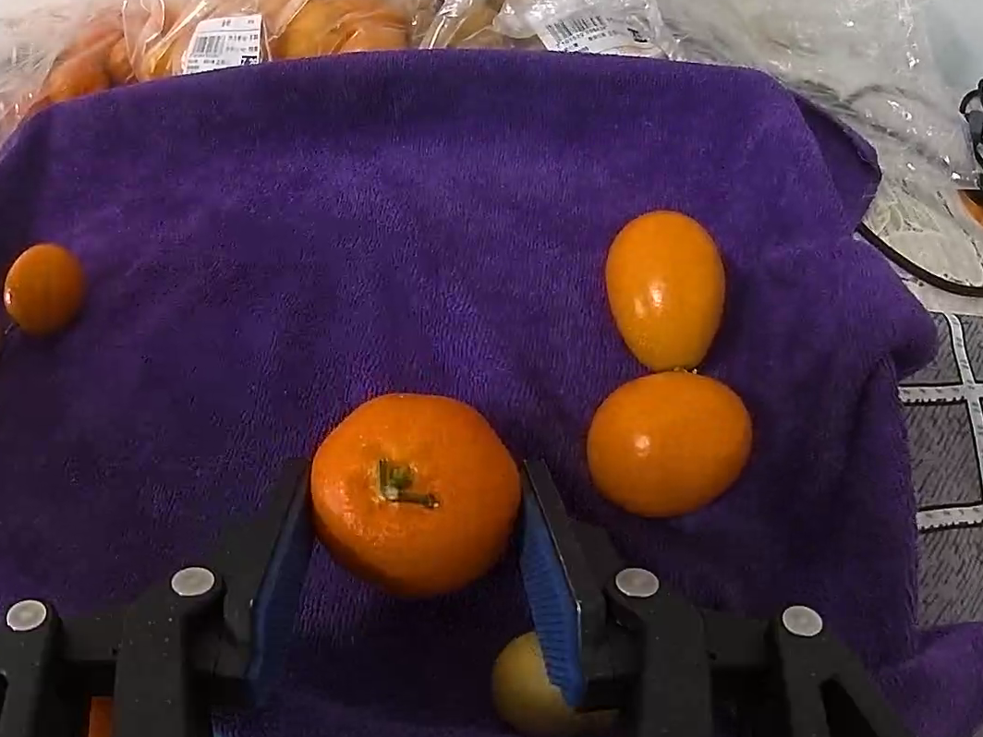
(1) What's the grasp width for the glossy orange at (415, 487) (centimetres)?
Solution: Around 3.8cm, I'd say.
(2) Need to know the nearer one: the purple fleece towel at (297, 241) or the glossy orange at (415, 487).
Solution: Pretty sure it's the glossy orange.
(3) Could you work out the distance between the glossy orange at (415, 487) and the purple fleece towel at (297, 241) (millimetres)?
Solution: Roughly 111mm.
